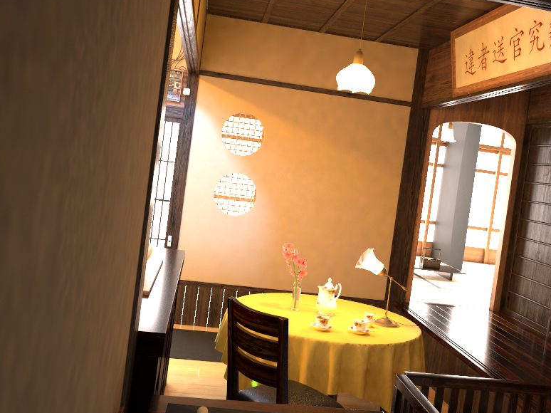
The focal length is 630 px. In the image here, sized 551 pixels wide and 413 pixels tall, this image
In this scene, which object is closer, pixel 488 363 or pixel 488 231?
pixel 488 363

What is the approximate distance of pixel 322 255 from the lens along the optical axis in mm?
6377

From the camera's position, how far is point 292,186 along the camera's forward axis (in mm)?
6288

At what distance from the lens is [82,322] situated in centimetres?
121

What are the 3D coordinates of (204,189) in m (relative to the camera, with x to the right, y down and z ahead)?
(-0.69, -0.17, 6.20)

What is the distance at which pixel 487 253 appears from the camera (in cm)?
1095

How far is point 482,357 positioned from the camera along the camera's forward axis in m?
4.73

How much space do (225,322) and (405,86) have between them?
3.36m

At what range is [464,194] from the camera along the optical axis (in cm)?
978

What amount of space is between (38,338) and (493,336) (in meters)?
5.19

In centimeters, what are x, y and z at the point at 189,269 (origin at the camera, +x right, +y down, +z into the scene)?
(-84, 62, 625)

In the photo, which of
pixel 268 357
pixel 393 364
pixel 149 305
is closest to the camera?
pixel 149 305

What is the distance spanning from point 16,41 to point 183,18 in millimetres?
3278

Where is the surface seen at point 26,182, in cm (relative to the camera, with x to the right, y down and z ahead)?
(-27, -3, 71)

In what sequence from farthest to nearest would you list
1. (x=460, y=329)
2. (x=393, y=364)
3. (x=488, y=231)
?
(x=488, y=231) > (x=460, y=329) > (x=393, y=364)

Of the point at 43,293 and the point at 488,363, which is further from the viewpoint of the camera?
the point at 488,363

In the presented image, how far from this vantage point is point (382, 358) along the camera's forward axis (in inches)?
149

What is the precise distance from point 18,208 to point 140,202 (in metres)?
1.36

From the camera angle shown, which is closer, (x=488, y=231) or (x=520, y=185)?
(x=520, y=185)

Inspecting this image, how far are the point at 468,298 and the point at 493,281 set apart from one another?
0.61 metres

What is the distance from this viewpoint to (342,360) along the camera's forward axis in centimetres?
370

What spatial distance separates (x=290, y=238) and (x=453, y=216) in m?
4.68

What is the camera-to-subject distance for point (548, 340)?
558 centimetres
